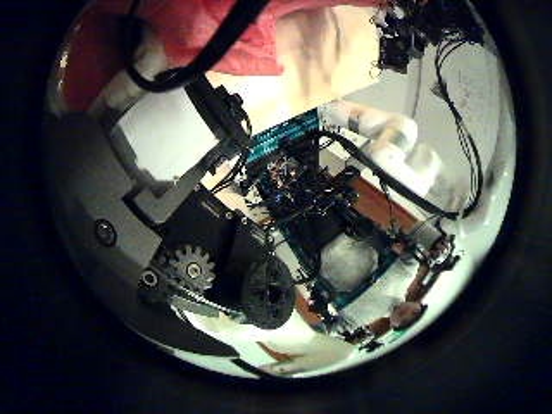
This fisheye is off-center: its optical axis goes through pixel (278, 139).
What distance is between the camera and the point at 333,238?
51.0 cm

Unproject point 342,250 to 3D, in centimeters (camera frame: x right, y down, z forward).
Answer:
(30.3, 52.4, 44.9)

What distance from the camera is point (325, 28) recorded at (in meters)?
0.294

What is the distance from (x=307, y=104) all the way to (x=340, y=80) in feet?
0.535

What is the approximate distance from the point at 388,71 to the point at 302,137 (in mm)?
947

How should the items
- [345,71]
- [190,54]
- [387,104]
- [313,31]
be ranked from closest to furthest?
[190,54] < [313,31] < [345,71] < [387,104]

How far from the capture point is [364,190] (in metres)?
1.281

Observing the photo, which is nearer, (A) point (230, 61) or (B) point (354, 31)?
(A) point (230, 61)

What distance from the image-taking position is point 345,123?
1.312ft

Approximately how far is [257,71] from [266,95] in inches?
2.90

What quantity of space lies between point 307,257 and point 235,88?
72.9 cm

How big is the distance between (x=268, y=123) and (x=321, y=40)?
29.0 centimetres

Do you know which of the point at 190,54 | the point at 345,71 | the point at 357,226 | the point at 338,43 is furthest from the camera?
the point at 357,226

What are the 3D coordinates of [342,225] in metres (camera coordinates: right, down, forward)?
(0.332, 0.441, 0.554)

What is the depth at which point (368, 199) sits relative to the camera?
3.943 feet

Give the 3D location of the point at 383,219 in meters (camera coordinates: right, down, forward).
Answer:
(1.093, 0.829, 0.958)

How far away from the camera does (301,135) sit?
0.493m

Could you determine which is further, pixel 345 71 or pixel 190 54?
pixel 345 71

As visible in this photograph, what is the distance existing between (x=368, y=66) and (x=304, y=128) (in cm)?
40.4

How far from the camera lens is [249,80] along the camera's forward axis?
0.906 feet

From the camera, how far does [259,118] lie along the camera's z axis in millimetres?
329

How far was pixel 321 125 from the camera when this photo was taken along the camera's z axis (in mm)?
504

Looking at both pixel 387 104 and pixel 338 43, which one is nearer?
pixel 338 43
